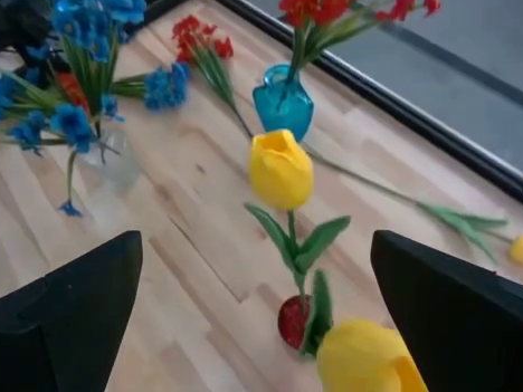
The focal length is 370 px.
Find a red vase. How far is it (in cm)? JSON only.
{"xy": [292, 317], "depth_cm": 32.4}
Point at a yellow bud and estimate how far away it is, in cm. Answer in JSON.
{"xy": [279, 163], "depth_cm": 17.1}
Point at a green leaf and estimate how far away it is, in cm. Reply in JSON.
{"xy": [319, 324], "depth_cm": 21.4}
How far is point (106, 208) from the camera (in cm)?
55.4
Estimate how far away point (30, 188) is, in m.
0.594
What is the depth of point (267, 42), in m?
0.681
